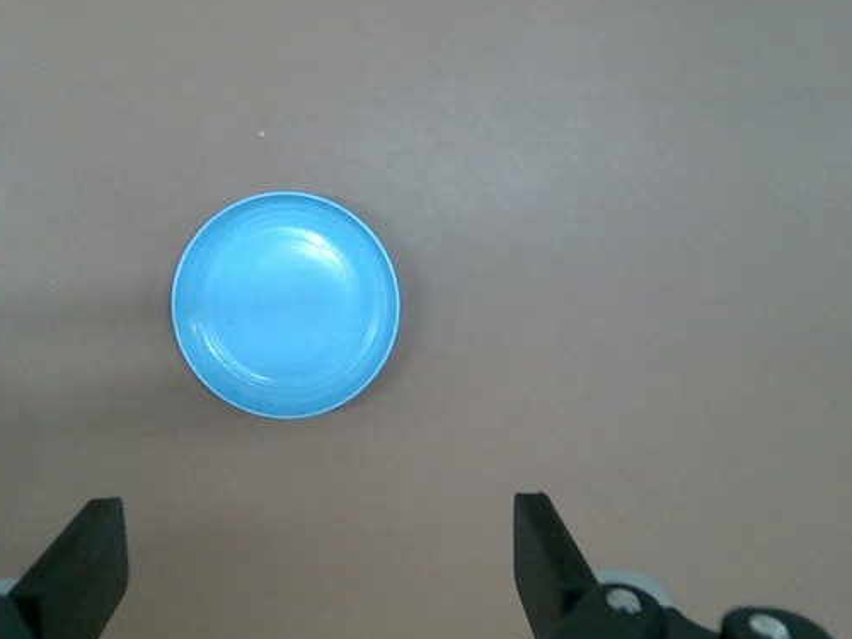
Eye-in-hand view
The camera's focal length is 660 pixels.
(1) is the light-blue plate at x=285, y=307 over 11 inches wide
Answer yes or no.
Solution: no
